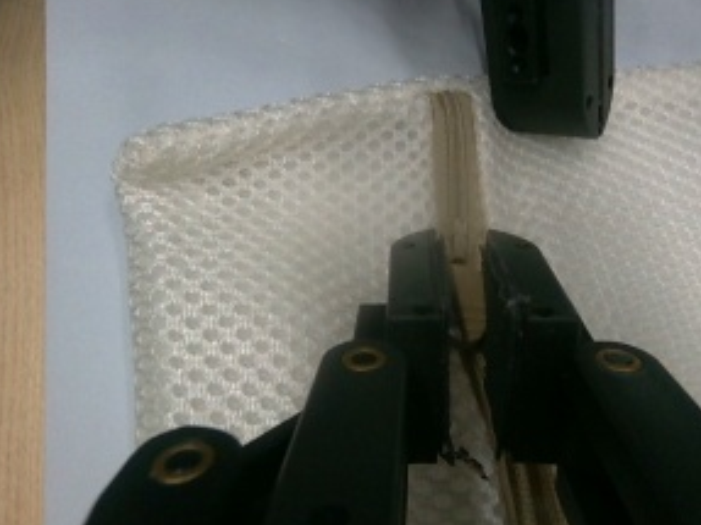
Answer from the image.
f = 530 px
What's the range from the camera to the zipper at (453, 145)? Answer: 11.4 centimetres.
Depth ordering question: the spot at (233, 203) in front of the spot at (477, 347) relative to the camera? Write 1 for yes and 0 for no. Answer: 0
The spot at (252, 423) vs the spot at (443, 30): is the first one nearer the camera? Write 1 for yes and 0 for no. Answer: 1
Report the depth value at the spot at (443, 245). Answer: 9.6 centimetres.
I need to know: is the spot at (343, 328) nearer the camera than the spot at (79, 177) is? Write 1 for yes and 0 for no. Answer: 1
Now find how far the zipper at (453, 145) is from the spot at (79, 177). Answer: 8.3 centimetres.
